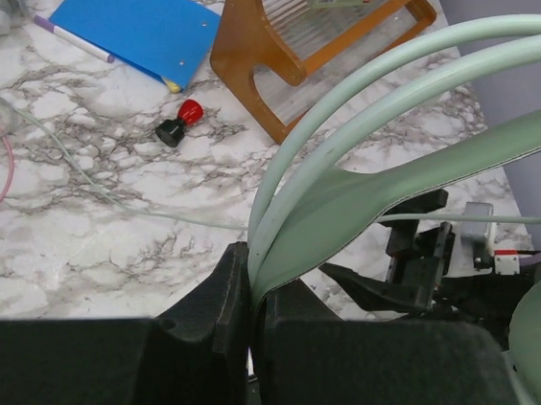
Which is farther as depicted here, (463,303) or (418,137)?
(418,137)

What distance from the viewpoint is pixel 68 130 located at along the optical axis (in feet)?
1.804

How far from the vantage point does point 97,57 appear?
0.589 meters

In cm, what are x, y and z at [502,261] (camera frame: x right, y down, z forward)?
(22.9, 5.9, 36.3)

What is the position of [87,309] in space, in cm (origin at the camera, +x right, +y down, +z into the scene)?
(-24.5, 14.4, 50.3)

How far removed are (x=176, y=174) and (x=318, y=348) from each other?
1.887ft

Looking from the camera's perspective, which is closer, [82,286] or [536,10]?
[82,286]

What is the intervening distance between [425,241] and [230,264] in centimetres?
36.8

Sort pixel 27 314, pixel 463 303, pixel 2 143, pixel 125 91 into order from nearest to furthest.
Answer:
pixel 463 303
pixel 27 314
pixel 2 143
pixel 125 91

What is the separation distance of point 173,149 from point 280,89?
22.7 cm

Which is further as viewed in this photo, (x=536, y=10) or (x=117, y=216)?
(x=536, y=10)

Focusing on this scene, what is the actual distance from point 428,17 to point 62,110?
0.752m

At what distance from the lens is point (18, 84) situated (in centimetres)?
54.4

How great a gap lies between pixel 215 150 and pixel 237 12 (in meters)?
0.208

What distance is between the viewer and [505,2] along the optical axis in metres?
0.771

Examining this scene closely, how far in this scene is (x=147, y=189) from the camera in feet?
1.855

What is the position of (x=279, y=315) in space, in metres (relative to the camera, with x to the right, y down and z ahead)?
(0.002, 0.023, 0.076)

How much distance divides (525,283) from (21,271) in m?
0.587

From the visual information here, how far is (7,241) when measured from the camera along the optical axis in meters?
0.493

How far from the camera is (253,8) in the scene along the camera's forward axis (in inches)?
18.73

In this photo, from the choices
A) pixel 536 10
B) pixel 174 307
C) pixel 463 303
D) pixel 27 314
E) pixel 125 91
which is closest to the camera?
pixel 174 307

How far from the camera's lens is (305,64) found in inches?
20.04

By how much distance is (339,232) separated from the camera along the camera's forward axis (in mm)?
100
